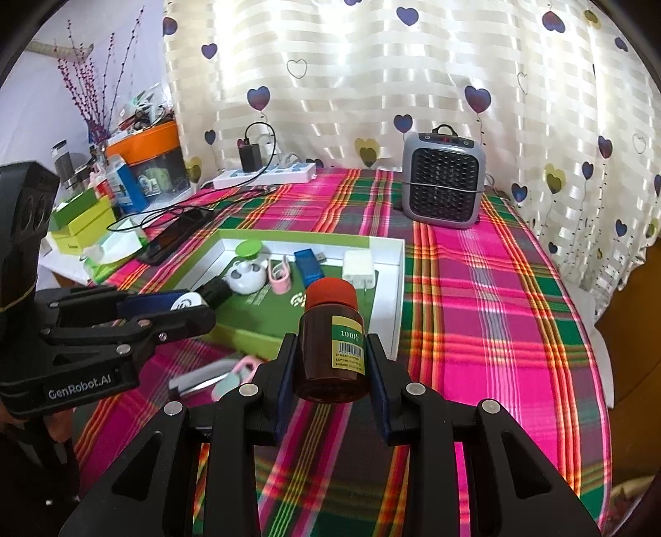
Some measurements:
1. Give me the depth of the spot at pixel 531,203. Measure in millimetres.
Depth: 464 mm.
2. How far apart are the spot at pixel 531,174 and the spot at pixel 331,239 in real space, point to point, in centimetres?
53.1 cm
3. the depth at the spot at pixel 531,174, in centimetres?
Somewhere near 41.8 cm.
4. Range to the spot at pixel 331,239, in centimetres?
Around 28.0 cm.
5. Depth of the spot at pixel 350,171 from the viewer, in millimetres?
Its depth is about 560 mm.
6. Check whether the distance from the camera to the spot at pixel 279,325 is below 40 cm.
yes
